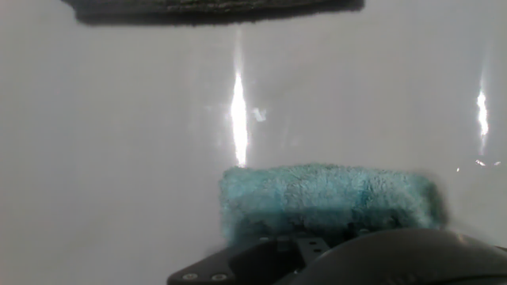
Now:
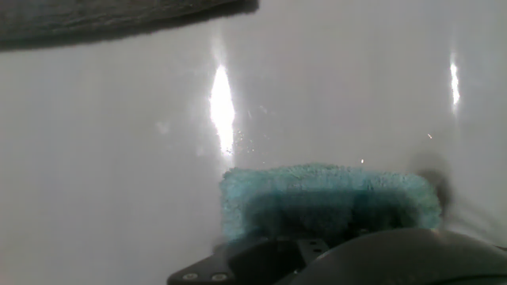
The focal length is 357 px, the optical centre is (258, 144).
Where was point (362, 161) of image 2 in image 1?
[458, 170]
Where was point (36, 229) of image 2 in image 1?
[123, 207]
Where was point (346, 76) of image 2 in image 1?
[447, 82]
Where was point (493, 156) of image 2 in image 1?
out of view
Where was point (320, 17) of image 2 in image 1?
[425, 22]
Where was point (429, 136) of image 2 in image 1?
out of view
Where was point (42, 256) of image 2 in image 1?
[126, 234]
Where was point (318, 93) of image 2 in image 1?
[417, 97]
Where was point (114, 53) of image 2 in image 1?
[217, 38]
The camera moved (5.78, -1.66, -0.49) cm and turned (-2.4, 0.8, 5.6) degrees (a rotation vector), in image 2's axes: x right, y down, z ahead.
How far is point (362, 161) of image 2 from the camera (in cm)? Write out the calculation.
Same point in image 1: (458, 170)
Lens distortion: small
With the camera's turn undone = (458, 170) rotated by (2.4, -0.8, -5.6) degrees = (452, 136)
Disparity in x = 452 − 362 = 90 px
Pixels from centre = 452 − 258 = 194 px
Depth = (focal length × move right − pixels from centre × move ahead) / disparity = (357 × 5.78 − 194 × (-0.49)) / 90 = (2063.46 − (-95.06)) / 90 = 2158.52 / 90 = 24.0 cm
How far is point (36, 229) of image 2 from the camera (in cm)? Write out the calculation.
Same point in image 1: (123, 207)
Lens distortion: small
With the camera's turn undone = (123, 207) rotated by (2.4, -0.8, -5.6) degrees = (124, 205)
Disparity in x = 124 − 36 = 88 px
Pixels from centre = 124 − 258 = -134 px
Depth = (focal length × move right − pixels from centre × move ahead) / disparity = (357 × 5.78 − (-134) × (-0.49)) / 88 = (2063.46 − 65.66) / 88 = 1997.8 / 88 = 22.7 cm
